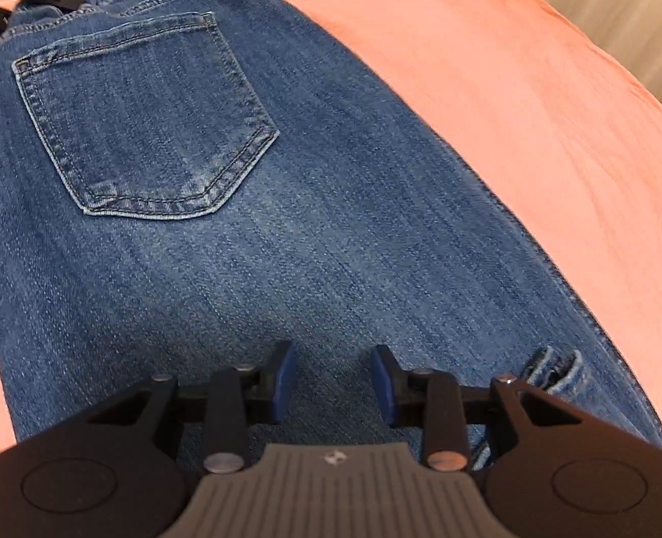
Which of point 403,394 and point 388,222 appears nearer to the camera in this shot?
point 403,394

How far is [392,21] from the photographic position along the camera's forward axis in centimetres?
30.1

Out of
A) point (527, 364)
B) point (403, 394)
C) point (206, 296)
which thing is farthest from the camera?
point (527, 364)

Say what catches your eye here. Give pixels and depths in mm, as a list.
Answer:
- orange sheet (570, 149): 284 mm

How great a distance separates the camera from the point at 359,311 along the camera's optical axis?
16.5 cm

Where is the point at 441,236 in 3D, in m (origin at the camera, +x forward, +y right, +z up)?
(0.195, 0.059, 0.017)

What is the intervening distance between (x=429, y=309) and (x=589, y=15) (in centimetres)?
125.4

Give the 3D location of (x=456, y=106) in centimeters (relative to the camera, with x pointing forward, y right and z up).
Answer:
(26.3, 9.7, 12.6)

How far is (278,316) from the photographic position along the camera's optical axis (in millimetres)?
154

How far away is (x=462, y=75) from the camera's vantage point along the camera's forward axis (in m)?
0.285

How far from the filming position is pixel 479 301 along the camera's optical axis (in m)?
0.186

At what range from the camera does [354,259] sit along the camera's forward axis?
0.174 metres

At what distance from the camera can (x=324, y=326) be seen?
0.157 metres

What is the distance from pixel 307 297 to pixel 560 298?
15.8 cm

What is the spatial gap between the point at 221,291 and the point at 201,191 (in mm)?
49

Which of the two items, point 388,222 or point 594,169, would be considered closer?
point 388,222

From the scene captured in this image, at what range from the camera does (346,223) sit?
181 mm

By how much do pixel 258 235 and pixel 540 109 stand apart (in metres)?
0.302
